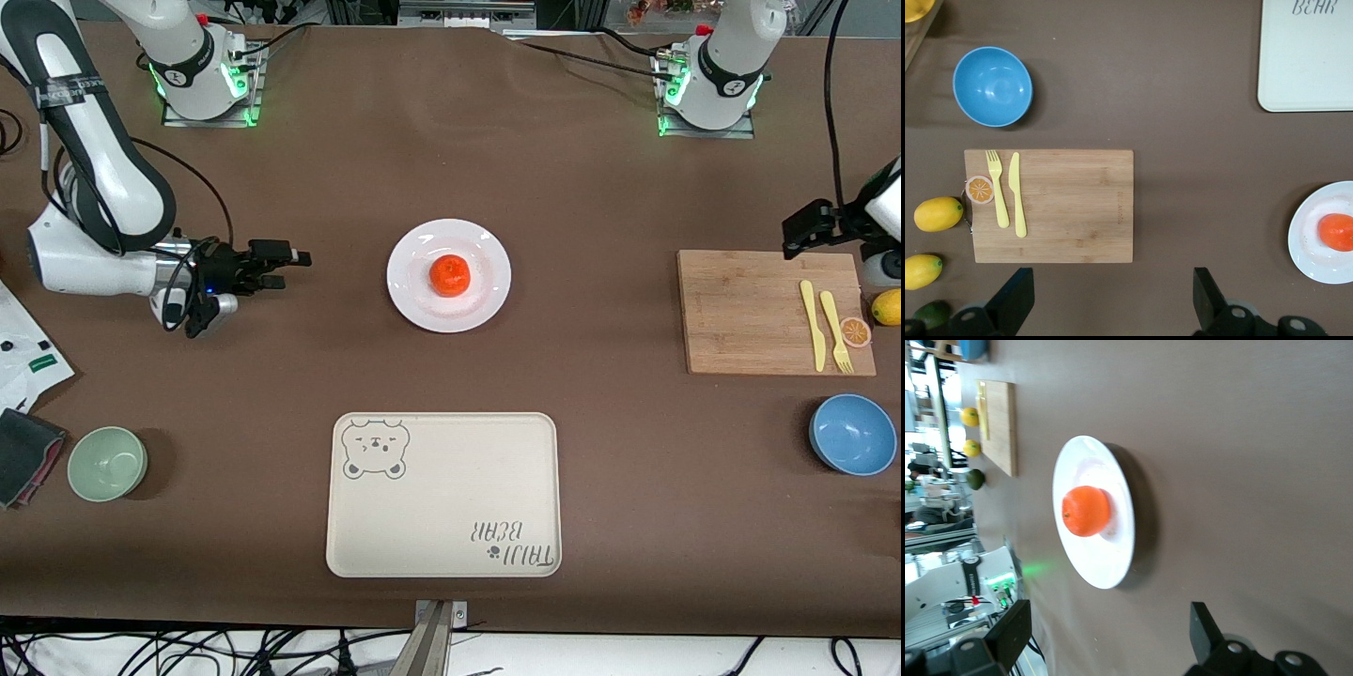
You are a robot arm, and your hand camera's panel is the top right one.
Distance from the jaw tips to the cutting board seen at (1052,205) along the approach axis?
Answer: Approx. 37.8 centimeters.
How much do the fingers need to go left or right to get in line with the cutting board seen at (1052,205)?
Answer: 14.9 centimeters to the left.
